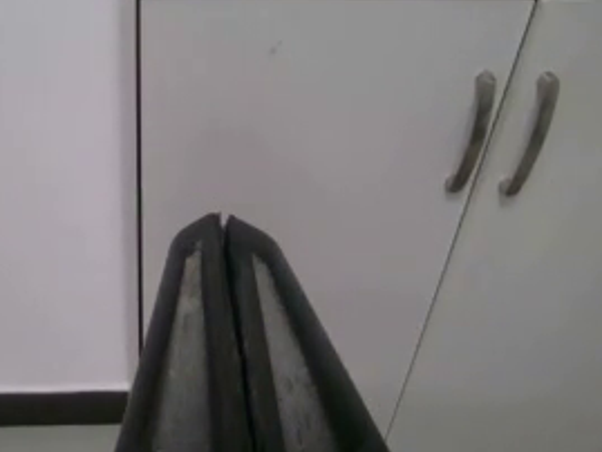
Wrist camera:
**Next: depth of the point at [468, 240] minus depth of the point at [412, 34].
A: 4.6 in B: 7.7 in**
A: 4.6 in

**Find the distance between the cabinet located at [321, 198] and the camera.
A: 11.5 in B: 20.0 in C: 34.7 in D: 60.2 in**
B: 20.0 in

**I'd like the distance from the camera to the point at [347, 334].
A: 14.0 in B: 23.6 in**
B: 23.6 in

**what is distance of the point at [260, 124] to the camera
A: 33.6 in B: 18.0 in**
B: 18.0 in

**Tell me which of the point at [448, 146] and the point at [25, 171] is more distant from the lens.
A: the point at [25, 171] B: the point at [448, 146]**
A: the point at [25, 171]

**Is the point at [88, 343] less than 51 in away from where the picture was taken?
A: Yes B: No**
A: Yes

**The point at [88, 343] is how far from the cabinet located at [321, 198]?
A: 39.3 in B: 20.8 in C: 5.8 in D: 11.0 in**
B: 20.8 in

